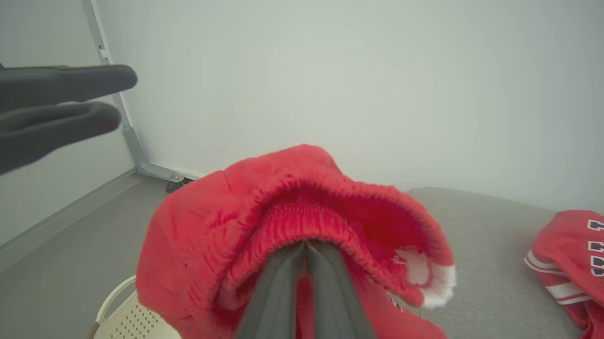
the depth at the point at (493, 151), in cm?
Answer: 56.7
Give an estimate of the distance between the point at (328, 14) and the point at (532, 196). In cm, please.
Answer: 67.4
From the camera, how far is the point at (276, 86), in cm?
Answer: 66.4
